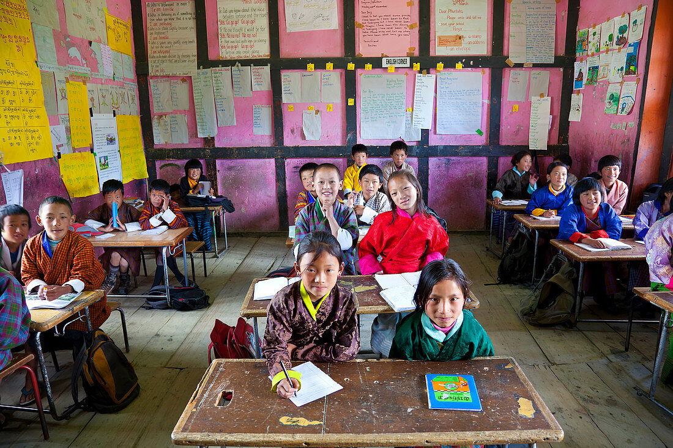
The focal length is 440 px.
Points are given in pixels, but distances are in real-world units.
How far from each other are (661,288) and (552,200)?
1.90 meters

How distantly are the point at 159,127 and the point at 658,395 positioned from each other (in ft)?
20.4

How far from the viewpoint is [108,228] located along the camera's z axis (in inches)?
161

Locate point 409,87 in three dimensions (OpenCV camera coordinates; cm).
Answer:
(100, -187, 602)

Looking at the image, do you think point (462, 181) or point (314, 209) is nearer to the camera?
point (314, 209)

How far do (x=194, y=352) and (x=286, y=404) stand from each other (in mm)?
1958

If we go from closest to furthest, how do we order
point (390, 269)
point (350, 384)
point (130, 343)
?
1. point (350, 384)
2. point (390, 269)
3. point (130, 343)

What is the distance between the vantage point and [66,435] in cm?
236

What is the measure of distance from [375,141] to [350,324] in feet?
15.2

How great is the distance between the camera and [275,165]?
6.33 meters

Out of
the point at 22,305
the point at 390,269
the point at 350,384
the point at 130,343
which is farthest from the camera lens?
the point at 130,343

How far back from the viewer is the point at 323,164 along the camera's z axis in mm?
3014

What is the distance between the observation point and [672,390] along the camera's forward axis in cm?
268

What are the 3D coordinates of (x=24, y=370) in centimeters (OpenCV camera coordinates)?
(-199, 94, 282)

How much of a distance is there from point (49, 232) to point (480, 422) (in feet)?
9.06

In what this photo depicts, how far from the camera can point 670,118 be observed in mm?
4379

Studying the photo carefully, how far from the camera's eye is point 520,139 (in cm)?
618

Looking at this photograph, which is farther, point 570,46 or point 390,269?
point 570,46

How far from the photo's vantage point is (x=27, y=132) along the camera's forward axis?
385 centimetres

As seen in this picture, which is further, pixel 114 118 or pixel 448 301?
pixel 114 118

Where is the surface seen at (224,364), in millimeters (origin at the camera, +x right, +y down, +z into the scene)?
(-450, 567, 1779)

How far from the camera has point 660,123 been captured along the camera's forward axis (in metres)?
4.48

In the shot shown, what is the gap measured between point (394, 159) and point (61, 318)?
14.0ft
